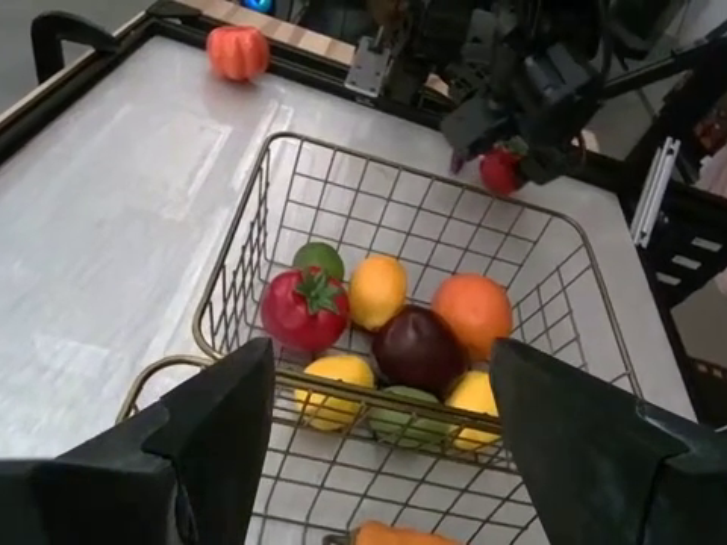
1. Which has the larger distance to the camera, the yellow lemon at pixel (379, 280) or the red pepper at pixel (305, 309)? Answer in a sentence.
The more distant is the yellow lemon.
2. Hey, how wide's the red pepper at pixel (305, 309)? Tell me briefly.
roughly 67 mm
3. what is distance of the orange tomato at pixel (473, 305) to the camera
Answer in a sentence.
Its depth is about 414 mm.
